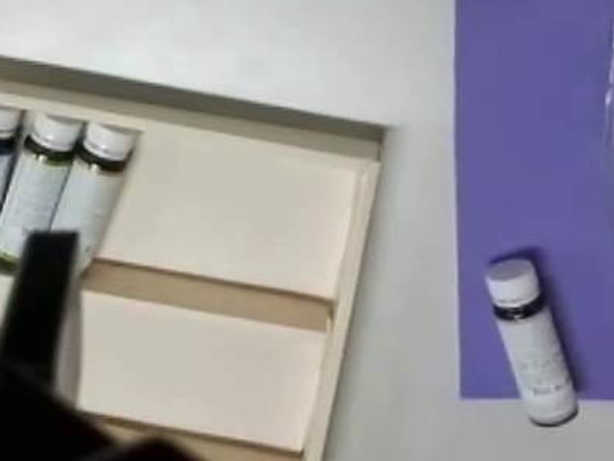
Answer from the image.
**How far away does the point at (513, 253) sit from the point where this was shot? Report lengths in centimetres. Number only.**
54.7

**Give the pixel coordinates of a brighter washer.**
no brighter washer in this image

**please estimate depth for the small white bottle seen at (534, 349)
Report lengths in centimetres. Number only.**
54.3

**The light-wood tray seen at (204, 292) from the point at (529, 267), distance? Report lengths in centimetres. Number only.**
14.9

**Check whether the camera can see a purple mat.**
yes

